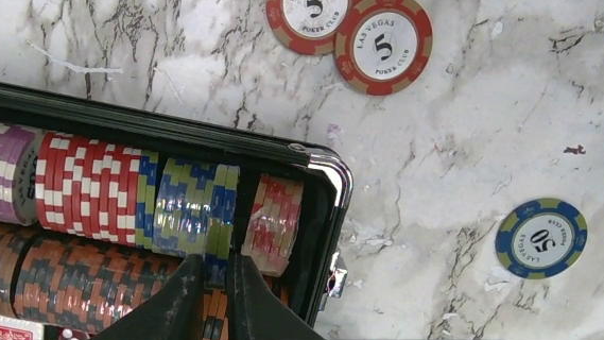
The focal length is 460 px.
how wide the blue-yellow chip at (542, 233) is in centimetres?
4.0 centimetres
What depth would a depth sensor at the camera report for the blue-yellow chip at (542, 233) in centimetres?
21.0 centimetres
